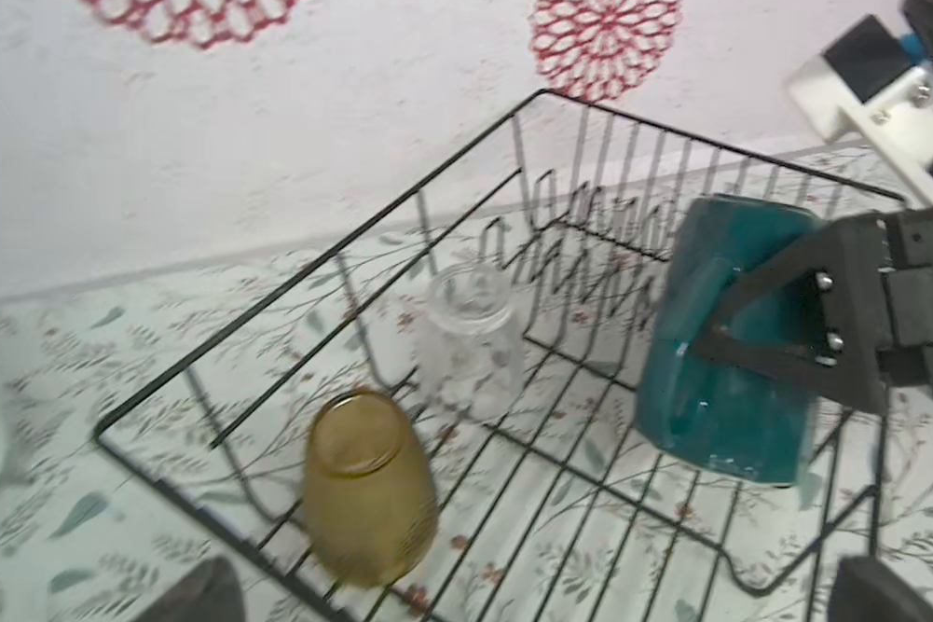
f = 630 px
- object length the amber tumbler: 3.9 inches
- distance camera to the amber tumbler: 11.5 inches
- the amber tumbler real width: 2.5 inches
